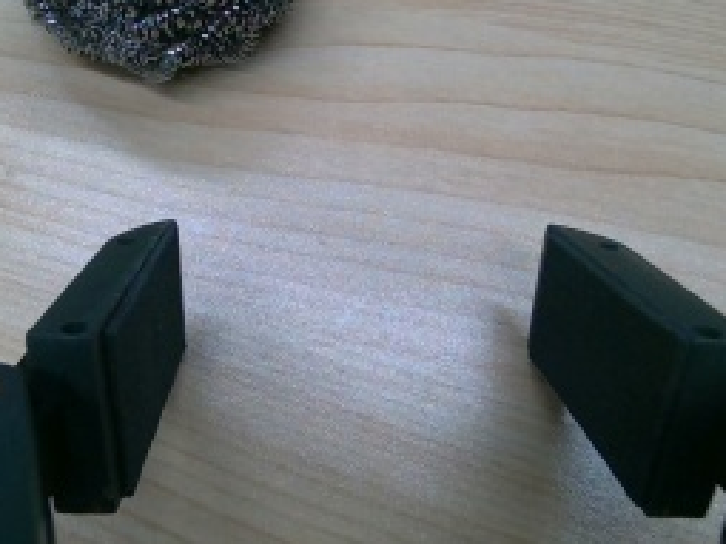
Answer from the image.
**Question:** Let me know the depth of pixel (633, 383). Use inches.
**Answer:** 2.9 inches

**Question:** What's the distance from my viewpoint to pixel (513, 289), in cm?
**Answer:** 11.8 centimetres

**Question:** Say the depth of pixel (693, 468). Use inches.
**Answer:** 2.8 inches

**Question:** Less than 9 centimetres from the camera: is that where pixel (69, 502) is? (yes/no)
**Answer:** yes

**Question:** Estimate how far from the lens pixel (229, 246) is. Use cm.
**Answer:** 11.6 centimetres

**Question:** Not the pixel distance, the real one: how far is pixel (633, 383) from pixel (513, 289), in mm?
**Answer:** 45 millimetres

